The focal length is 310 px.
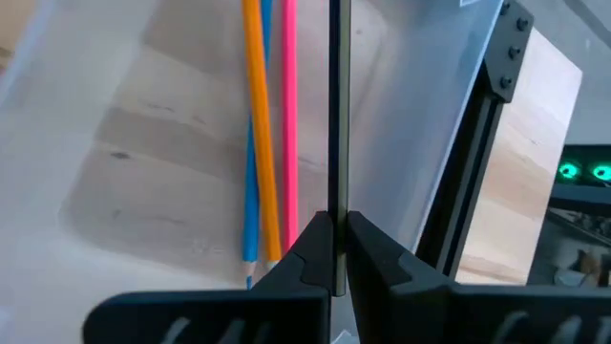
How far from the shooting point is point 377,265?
6.8 cm

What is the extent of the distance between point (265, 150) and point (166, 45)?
0.065 m

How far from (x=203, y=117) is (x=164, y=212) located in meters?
0.049

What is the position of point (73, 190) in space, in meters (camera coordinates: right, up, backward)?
(-0.100, -0.007, -0.129)

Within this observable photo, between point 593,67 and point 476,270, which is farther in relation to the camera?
point 593,67

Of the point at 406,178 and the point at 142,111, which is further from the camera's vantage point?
the point at 406,178

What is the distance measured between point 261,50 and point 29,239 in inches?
4.99

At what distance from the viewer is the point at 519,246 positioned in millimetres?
253

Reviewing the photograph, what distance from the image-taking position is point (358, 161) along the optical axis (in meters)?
0.180

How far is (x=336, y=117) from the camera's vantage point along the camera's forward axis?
10.1cm

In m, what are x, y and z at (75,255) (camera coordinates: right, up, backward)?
(-0.100, -0.035, -0.131)

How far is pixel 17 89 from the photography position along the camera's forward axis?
0.119 metres

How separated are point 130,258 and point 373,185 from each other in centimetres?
12.7

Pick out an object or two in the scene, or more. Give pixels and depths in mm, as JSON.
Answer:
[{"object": "dark thin pencil", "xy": [335, 114], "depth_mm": 101}]

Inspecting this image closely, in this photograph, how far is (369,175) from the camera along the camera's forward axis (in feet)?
0.583

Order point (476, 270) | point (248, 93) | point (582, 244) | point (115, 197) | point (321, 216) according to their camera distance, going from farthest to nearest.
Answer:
point (582, 244)
point (476, 270)
point (248, 93)
point (115, 197)
point (321, 216)

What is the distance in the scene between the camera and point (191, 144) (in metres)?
0.148

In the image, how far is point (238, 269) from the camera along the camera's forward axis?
0.529 feet
